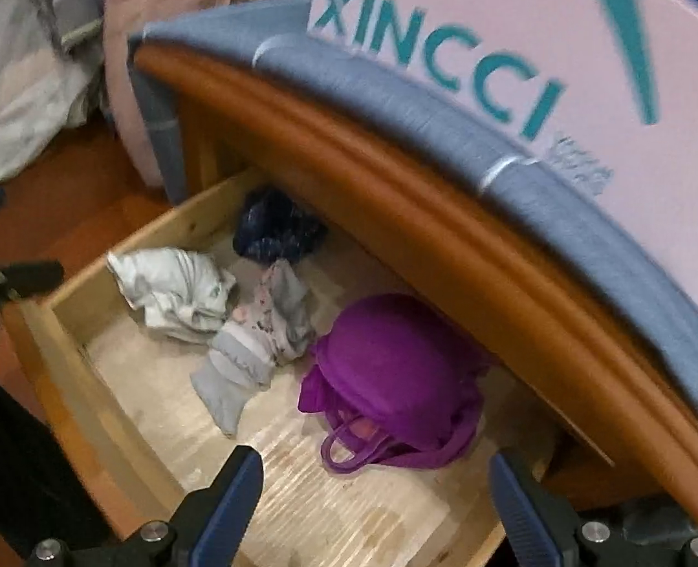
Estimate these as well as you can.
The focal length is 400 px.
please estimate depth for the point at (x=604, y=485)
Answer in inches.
7.4in
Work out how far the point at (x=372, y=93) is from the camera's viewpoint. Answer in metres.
0.163m
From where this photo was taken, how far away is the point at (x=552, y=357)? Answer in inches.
5.5in
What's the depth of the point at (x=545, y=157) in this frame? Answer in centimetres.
17.8cm
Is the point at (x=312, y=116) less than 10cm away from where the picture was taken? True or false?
false
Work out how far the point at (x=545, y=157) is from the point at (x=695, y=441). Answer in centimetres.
15.3cm
